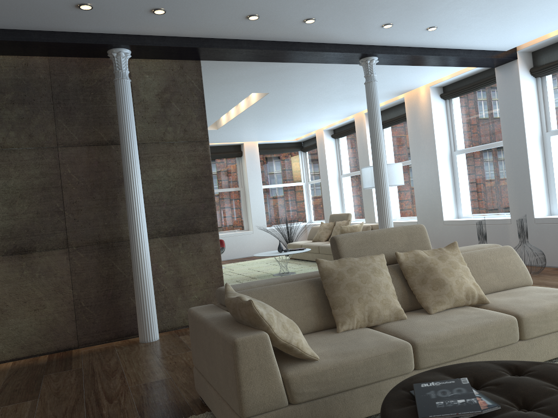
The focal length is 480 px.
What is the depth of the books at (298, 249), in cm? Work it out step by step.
Edge pixels: (288, 250), (306, 249)
Physical size ≈ 32.0 cm
Size in the image = √((306 − 288)² + (250 − 249)²) = 18 px
Distance = focal length × physical size ÷ size in the image = 480 × 32.0 ÷ 18 = 853.3 cm
